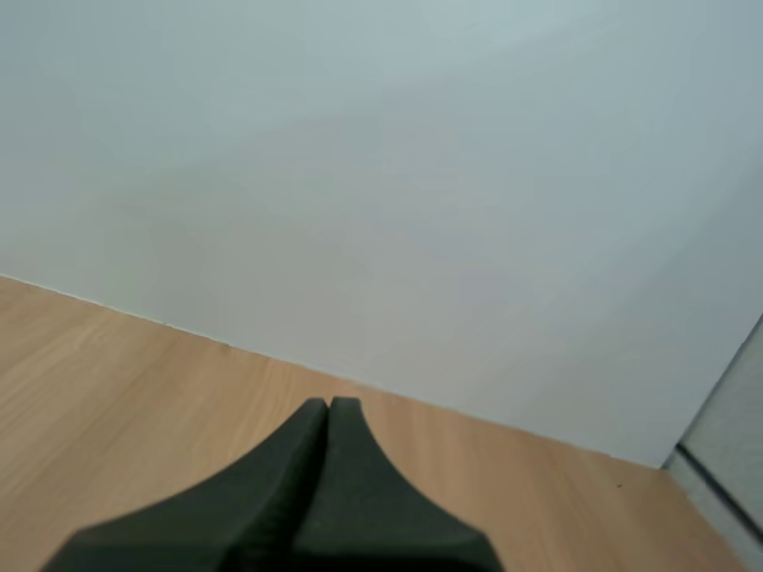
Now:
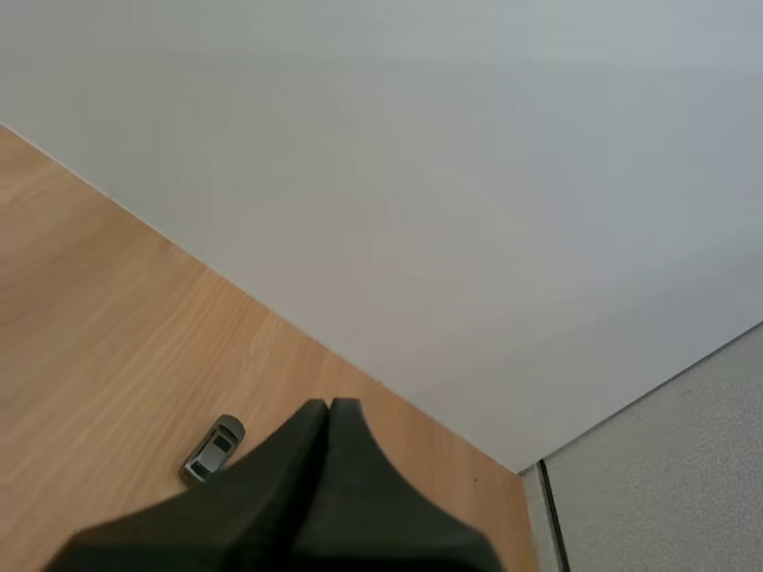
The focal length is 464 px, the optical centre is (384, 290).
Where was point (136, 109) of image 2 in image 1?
[167, 232]
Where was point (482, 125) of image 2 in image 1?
[475, 124]
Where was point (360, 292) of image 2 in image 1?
[422, 327]
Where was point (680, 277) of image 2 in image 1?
[727, 189]
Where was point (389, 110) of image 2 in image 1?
[387, 144]
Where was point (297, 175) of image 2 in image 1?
[325, 236]
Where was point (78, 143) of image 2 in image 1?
[125, 284]
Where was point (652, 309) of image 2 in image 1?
[716, 232]
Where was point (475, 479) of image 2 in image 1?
[618, 485]
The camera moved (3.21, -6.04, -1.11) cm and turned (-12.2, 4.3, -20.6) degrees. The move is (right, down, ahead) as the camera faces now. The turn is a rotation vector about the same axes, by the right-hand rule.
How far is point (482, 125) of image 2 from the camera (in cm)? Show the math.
Same point in image 1: (475, 124)
Lens distortion: small
Without the rotation = (475, 124) rotated by (12.2, -4.3, 20.6) degrees = (522, 50)
Shift in y = 50 - 125 = -75 px
Pixels from centre = 50 - 290 = -240 px
Depth = (focal length * move down - pixels from centre * move ahead) / shift = (464 * (-6.04) - (-240) * (-1.11)) / (-75) = (-2802.56 - 266.4) / (-75) = -3068.96 / (-75) = 40.9 cm
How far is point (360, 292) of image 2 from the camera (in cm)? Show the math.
Same point in image 1: (422, 327)
Lens distortion: small
Without the rotation = (422, 327) rotated by (12.2, -4.3, 20.6) degrees = (390, 235)
Shift in y = 235 - 292 = -57 px
Pixels from centre = 235 - 290 = -55 px
Depth = (focal length * move down - pixels from centre * move ahead) / shift = (464 * (-6.04) - (-55) * (-1.11)) / (-57) = (-2802.56 - 61.05) / (-57) = -2863.61 / (-57) = 50.2 cm
